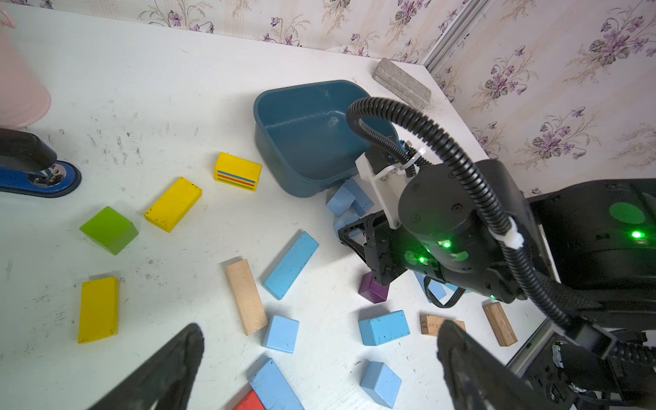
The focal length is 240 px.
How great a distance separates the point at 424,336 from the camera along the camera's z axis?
0.359 metres

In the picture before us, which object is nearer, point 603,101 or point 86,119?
point 86,119

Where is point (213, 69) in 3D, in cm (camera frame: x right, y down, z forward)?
(-20.3, -22.6, 41.2)

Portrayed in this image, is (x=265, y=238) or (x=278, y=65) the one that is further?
(x=278, y=65)

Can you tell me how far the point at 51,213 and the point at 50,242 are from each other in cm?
3.1

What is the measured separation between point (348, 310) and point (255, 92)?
37.9 centimetres

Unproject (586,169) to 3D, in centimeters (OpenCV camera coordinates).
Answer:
(63.4, -8.3, 59.9)

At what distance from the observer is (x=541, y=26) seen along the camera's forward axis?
0.614 m

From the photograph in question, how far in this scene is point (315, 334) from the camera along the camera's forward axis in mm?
298

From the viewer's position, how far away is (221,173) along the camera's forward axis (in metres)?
0.312

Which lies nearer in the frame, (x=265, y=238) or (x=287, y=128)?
(x=265, y=238)

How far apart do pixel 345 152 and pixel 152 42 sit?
36.9 centimetres

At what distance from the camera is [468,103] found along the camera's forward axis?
2.565 feet

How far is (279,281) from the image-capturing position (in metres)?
0.293

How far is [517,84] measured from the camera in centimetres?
67.3

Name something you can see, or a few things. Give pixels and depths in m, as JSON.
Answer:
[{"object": "pale wood bar", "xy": [246, 297], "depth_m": 0.271}, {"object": "loose blue block", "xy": [281, 334], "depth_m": 0.257}]

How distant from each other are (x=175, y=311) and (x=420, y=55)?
0.935 m

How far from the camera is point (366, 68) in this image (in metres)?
0.630
